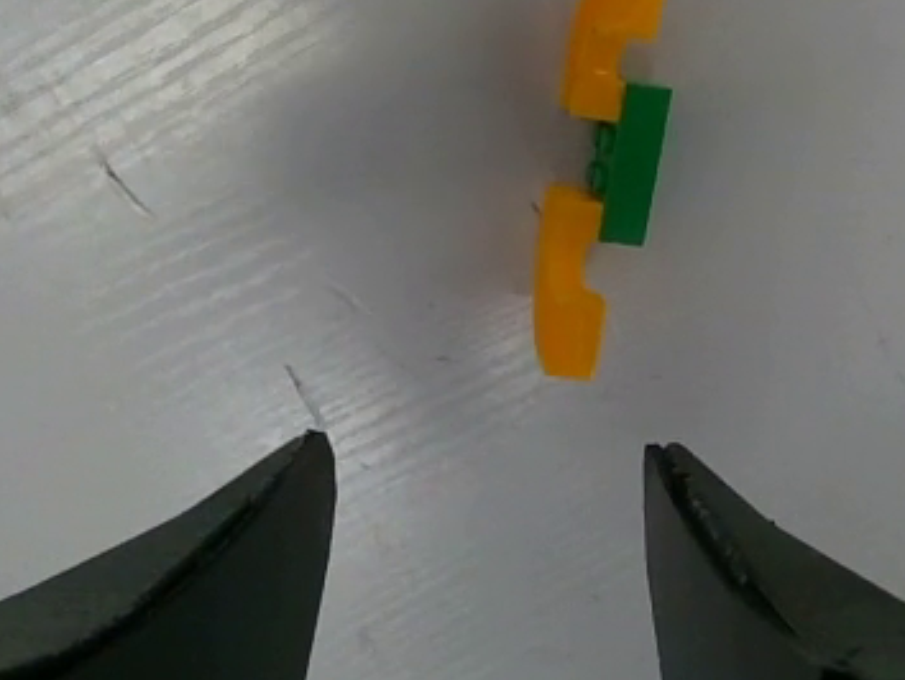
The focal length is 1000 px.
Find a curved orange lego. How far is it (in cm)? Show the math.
Location: (571, 310)
Edges: (570, 187), (570, 377)
Span in the image = 377 - 187 = 190 px
Physical span ≈ 3.9 cm
Depth = focal length * physical span / span in the image = 1000 * 3.9 / 190 = 20.5 cm
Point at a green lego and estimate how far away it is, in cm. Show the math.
Location: (622, 175)
Edges: (609, 240), (638, 84)
Span in the image = sqrt((638 - 609)^2 + (240 - 84)^2) = 159 px
Physical span ≈ 3.1 cm
Depth = focal length * physical span / span in the image = 1000 * 3.1 / 159 = 19.5 cm
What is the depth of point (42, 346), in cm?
20.9
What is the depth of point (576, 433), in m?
0.232
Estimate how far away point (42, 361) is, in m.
0.210
